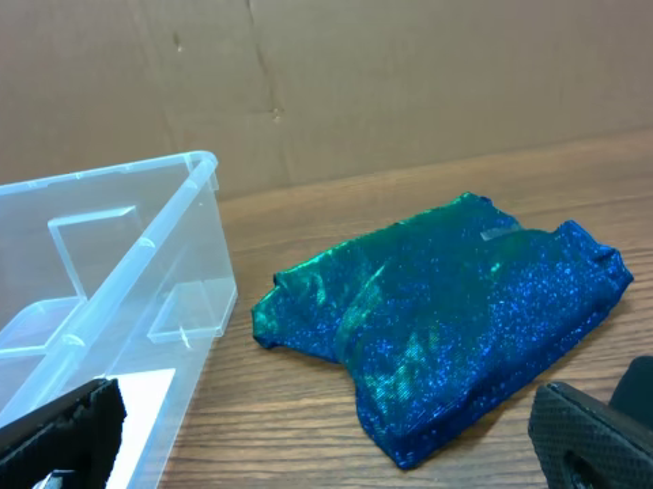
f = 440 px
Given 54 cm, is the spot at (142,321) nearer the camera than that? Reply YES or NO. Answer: YES
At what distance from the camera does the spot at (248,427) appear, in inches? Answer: I'd say 11.8 in.
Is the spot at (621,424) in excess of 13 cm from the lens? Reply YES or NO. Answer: NO
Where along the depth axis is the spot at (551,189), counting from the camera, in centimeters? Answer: Estimated at 48.8 cm.
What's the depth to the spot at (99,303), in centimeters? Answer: About 20.7 cm from the camera.
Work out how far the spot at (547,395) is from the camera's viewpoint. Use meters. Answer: I'd estimate 0.089 m.
